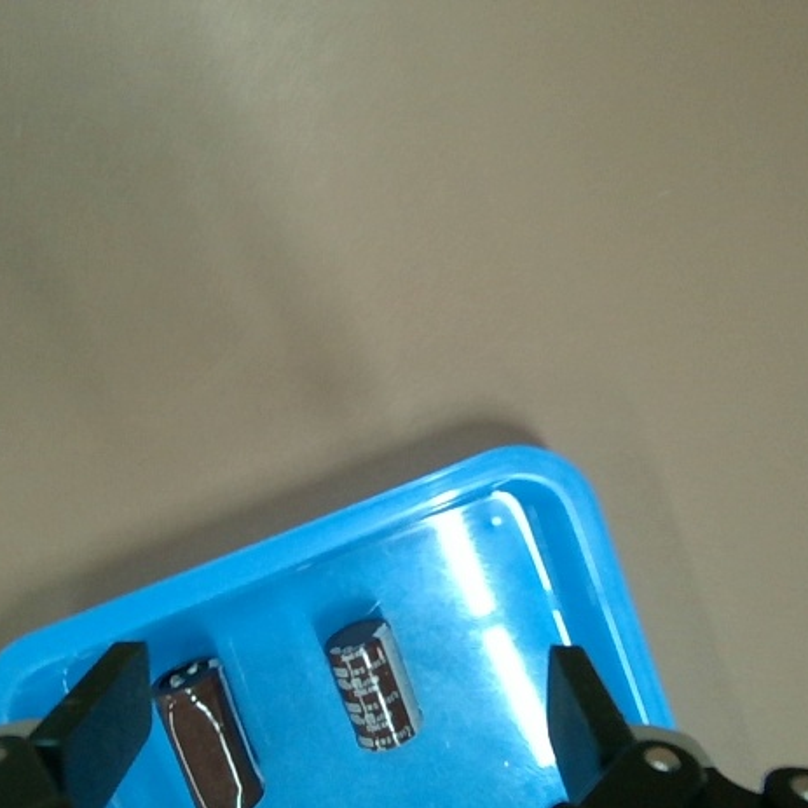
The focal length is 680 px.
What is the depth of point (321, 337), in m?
0.29
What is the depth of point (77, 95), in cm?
27.0
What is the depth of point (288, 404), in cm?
29.0
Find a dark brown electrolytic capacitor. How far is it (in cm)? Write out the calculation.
Location: (194, 702)
Edge pixels: (177, 754), (241, 731)
Span in pixels = sqrt((241 - 177)**2 + (754 - 731)**2) = 68 px
Real span ~ 2.6 cm
Depth = focal length * real span / span in pixels = 680 * 2.6 / 68 = 26.0 cm
